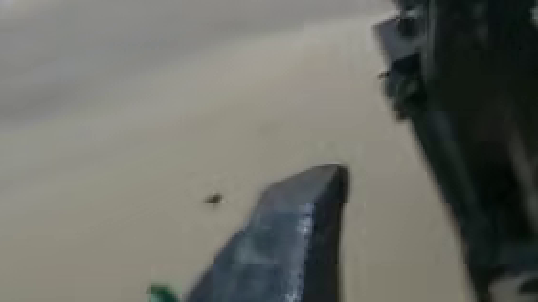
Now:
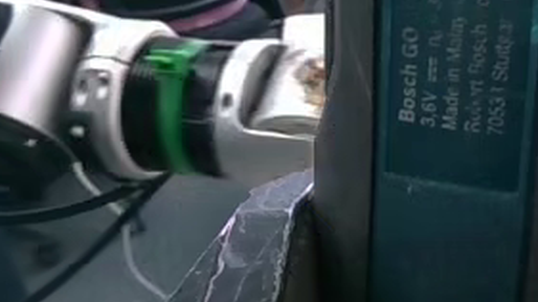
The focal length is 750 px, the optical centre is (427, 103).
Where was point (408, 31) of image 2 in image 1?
moved
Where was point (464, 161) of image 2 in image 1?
moved
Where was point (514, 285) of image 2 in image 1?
moved
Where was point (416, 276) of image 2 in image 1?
moved
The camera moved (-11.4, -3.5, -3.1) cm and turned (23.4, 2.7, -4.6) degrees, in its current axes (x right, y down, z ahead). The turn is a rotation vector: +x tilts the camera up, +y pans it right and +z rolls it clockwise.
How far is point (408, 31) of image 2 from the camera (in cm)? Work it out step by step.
Match in image 1: it moved, so can't triangulate
Estimated depth: about 6.6 cm
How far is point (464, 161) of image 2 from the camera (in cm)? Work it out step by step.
Match in image 1: it moved, so can't triangulate
Estimated depth: about 6.7 cm
